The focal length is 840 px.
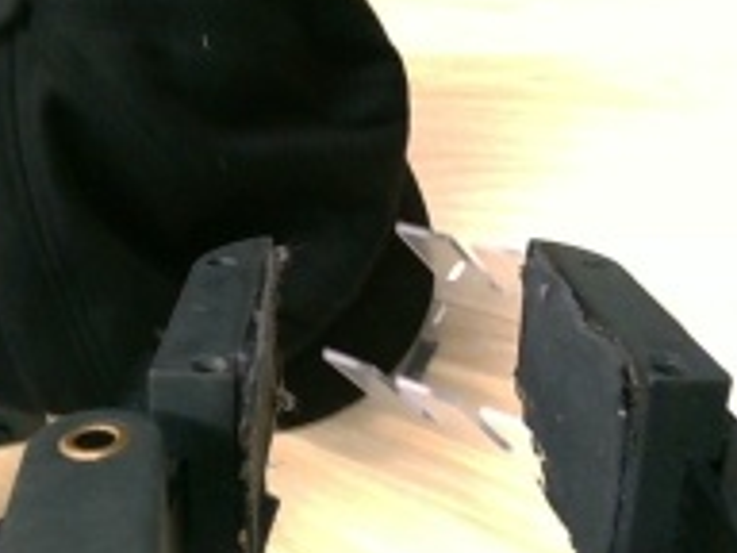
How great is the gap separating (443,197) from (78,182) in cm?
24.6

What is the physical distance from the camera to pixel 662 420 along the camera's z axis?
2.90 inches

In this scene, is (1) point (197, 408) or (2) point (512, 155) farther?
(2) point (512, 155)

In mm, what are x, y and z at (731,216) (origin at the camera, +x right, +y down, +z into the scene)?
(156, -26, 366)

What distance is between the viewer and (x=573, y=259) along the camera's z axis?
3.97 inches

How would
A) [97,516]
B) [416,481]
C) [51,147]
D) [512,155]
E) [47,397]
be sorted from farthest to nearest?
[512,155] > [416,481] > [47,397] > [51,147] > [97,516]

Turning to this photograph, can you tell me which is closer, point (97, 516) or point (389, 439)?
point (97, 516)

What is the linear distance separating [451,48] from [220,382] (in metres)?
0.471

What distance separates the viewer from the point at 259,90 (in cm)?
27.1

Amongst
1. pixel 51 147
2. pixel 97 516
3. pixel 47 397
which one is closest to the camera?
pixel 97 516

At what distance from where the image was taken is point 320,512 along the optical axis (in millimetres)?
392

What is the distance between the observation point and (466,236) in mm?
433

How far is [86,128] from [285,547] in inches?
9.09

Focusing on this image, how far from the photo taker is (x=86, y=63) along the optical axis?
24.2 cm

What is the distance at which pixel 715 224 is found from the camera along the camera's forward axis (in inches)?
14.47

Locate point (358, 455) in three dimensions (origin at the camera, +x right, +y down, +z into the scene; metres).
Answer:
(-0.005, 0.084, 0.397)

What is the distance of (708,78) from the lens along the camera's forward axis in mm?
409

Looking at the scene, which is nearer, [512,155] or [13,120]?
[13,120]

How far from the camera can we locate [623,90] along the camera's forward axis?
1.413ft

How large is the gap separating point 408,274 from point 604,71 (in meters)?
0.172

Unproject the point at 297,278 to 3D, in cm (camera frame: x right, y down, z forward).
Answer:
(-2.5, 0.1, 28.4)

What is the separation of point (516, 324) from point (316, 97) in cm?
15.5

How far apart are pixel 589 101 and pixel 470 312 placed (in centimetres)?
13.2
